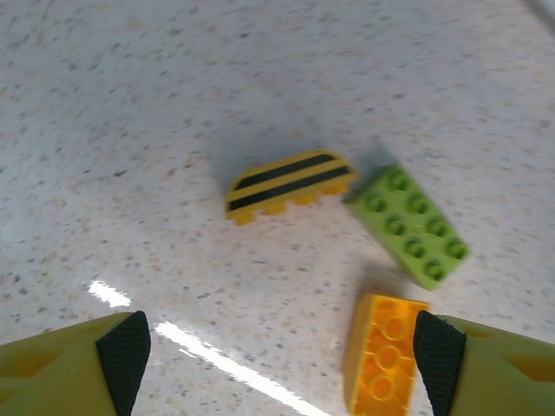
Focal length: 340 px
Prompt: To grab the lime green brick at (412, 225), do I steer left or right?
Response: right

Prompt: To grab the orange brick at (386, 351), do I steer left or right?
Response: right

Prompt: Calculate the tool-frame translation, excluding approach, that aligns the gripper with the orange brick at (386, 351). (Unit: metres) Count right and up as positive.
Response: (0.054, -0.072)

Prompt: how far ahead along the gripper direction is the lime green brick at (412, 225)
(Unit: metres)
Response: 0.084

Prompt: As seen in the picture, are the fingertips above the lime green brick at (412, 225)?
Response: no

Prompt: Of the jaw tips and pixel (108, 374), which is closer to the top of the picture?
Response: the jaw tips

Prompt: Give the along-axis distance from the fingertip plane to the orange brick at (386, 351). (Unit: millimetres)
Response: 54

